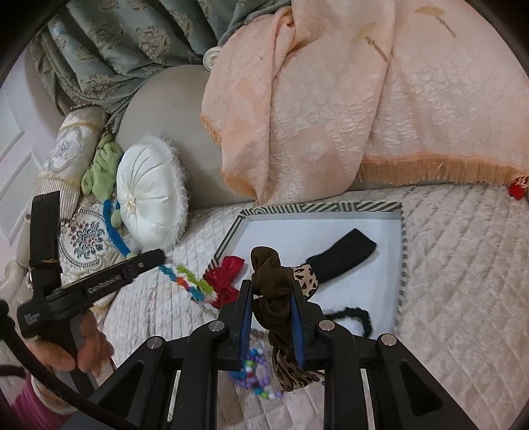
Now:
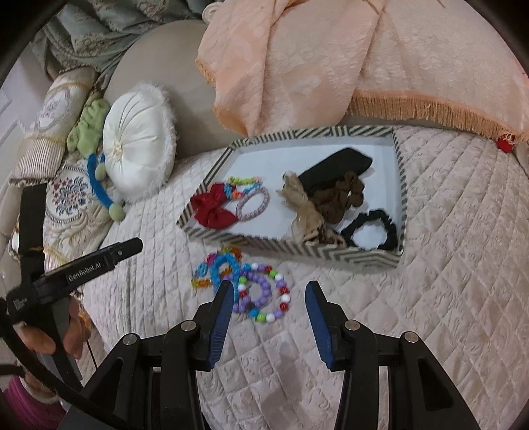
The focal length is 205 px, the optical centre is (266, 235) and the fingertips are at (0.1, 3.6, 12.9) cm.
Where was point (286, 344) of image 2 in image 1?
[283, 416]
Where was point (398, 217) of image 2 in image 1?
[394, 313]
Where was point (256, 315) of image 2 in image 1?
[260, 392]
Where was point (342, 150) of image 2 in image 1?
[348, 233]
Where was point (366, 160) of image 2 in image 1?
[370, 245]
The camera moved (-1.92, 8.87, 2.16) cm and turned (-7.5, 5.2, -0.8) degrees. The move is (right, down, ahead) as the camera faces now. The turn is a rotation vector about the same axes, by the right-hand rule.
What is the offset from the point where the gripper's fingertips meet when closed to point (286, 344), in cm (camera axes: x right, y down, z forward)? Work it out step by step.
In image 1: (283, 416)
Lens distortion: too large to triangulate
Depth by eye ≈ 18.4 cm
Right of the camera ≈ 2.1 cm
Down from the camera ≈ 10.9 cm
From the fingertips = (right, down, depth) - fingertips = (2.1, 10.9, 18.4) - (0.1, 3.6, 12.9) = (2.0, 7.3, 5.5) cm
Between the fingers? no
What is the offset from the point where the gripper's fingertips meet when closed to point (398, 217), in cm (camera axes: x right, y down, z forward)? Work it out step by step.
In image 1: (394, 313)
Lens distortion: too large to triangulate
Depth by eye ≈ 19.9 cm
Right of the camera ≈ 15.2 cm
Down from the camera ≈ -2.0 cm
From the fingertips = (right, down, depth) - fingertips = (15.2, -2.0, 19.9) - (0.1, 3.6, 12.9) = (15.1, -5.6, 7.0) cm
Between the fingers? no
